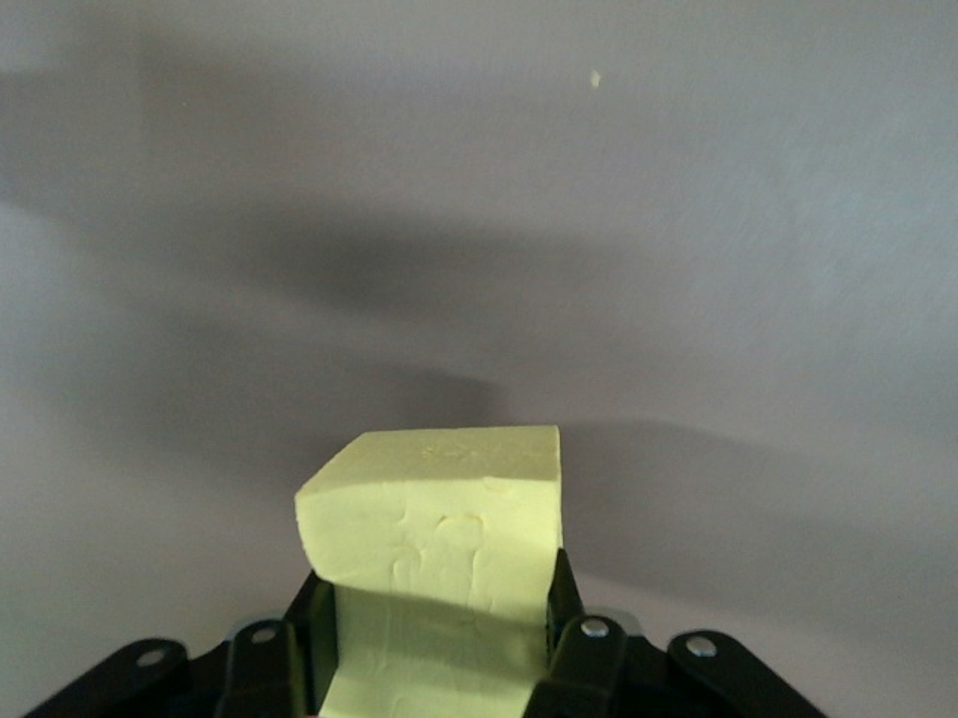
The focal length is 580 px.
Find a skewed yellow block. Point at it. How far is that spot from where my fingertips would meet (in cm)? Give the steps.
Where the fingertips would meet: at (444, 572), depth ≈ 16.4 cm
Skewed yellow block: at (430, 524), depth ≈ 12.6 cm
Ahead = object depth − fingertip depth = 12.6 − 16.4 = -3.8 cm
Right of the fingertips ≈ 0.0 cm
Down from the fingertips ≈ -2.4 cm
Distance = √(ahead² + right² + down²) = √((-3.8)² + 0.0² + (-2.4)²) = 4.5 cm
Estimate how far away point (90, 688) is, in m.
0.096
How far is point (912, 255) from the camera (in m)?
0.196
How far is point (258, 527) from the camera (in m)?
0.287
